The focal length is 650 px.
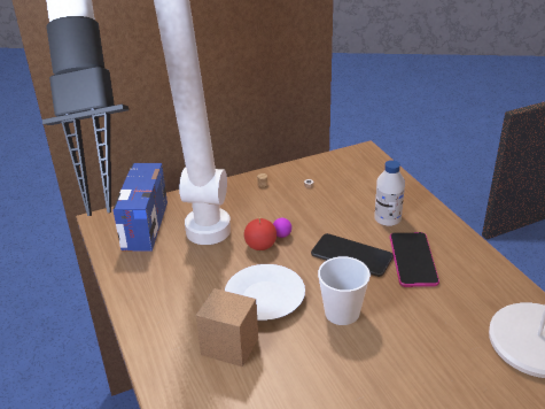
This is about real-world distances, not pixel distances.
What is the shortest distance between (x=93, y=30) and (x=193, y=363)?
0.539 meters

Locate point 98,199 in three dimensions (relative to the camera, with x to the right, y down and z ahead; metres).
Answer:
(-0.438, -0.014, 1.676)

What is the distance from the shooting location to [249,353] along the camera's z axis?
1070mm

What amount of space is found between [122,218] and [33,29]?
47.4cm

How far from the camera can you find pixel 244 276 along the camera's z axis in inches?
47.48

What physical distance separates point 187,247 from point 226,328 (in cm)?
32.3

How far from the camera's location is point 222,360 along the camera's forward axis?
1.061m

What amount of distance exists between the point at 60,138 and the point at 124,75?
0.210m

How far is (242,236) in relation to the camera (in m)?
1.325

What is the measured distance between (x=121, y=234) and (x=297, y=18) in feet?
2.383

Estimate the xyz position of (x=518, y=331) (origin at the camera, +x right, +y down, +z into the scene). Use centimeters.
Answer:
(40.9, 21.2, 106.4)

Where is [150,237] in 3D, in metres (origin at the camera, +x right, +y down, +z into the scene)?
(-0.234, 0.063, 1.281)

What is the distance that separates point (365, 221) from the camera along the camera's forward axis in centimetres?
135.3

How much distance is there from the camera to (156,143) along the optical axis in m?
1.657

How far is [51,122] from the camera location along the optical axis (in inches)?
32.46

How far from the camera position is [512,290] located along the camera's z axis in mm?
1170

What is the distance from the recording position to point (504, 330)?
3.503 ft
